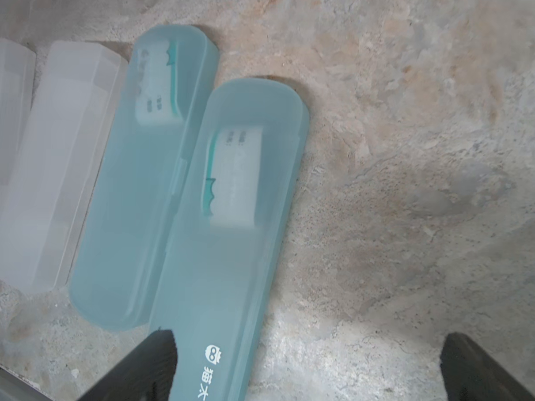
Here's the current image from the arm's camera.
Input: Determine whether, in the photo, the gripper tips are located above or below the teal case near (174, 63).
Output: below
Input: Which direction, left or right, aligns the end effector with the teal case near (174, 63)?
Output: left
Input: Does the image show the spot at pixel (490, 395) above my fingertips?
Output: no
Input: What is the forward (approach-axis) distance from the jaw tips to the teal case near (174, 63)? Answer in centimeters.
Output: 18.3 centimeters
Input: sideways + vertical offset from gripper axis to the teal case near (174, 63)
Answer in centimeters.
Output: left: 10.9 centimeters, up: 5.5 centimeters
